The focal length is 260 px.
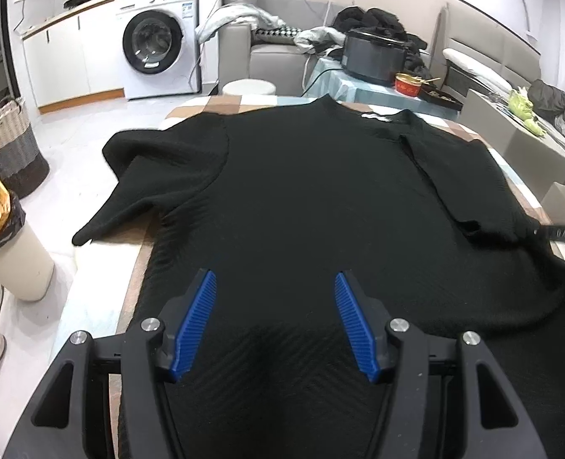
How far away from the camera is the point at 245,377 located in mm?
169

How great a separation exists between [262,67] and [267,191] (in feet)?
5.333

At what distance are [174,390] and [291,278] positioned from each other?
0.456 feet

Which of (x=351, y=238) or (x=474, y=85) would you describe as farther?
(x=474, y=85)

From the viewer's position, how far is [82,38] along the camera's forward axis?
124.4 cm

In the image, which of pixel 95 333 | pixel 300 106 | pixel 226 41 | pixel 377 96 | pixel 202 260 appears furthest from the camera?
pixel 226 41

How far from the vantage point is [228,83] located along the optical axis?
1.525m

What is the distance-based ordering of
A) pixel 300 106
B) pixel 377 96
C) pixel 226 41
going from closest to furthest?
pixel 300 106, pixel 377 96, pixel 226 41

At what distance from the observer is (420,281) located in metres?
0.236

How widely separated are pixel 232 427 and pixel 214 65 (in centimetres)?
215.4

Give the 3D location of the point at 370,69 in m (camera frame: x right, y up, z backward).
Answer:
(0.443, 0.772, -1.044)

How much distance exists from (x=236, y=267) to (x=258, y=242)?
0.036m

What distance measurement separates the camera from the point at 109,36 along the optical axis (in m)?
1.326

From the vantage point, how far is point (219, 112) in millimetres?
459

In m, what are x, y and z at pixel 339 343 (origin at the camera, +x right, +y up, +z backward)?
(0.046, -0.092, -0.193)

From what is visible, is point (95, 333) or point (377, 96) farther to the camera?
point (377, 96)

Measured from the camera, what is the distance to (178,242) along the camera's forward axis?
9.47 inches

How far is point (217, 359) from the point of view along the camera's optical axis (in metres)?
0.175

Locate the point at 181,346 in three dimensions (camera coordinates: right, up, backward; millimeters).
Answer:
(-31, -37, -72)

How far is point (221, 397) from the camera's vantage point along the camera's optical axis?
0.512 feet

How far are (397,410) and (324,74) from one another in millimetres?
1555

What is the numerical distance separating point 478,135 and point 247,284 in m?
0.784

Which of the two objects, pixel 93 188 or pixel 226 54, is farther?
pixel 226 54
